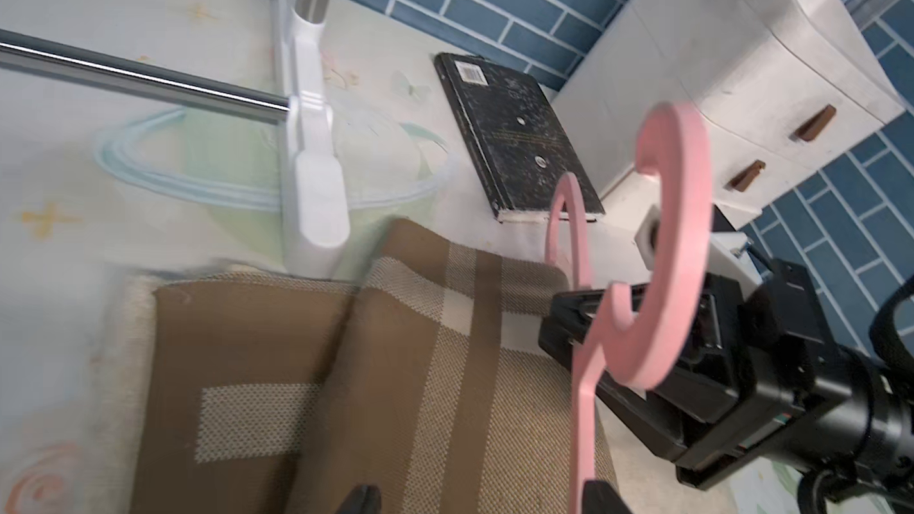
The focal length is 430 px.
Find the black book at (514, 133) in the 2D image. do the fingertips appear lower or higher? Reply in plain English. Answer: The fingertips are lower in the 2D image.
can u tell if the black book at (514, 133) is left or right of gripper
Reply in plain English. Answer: In the photo, the black book at (514, 133) is found to the right of the gripper.
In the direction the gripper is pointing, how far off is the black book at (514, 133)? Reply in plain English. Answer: Counting only the direction the gripper points, the black book at (514, 133) is ahead of the jaw tips by 41.4 centimeters.
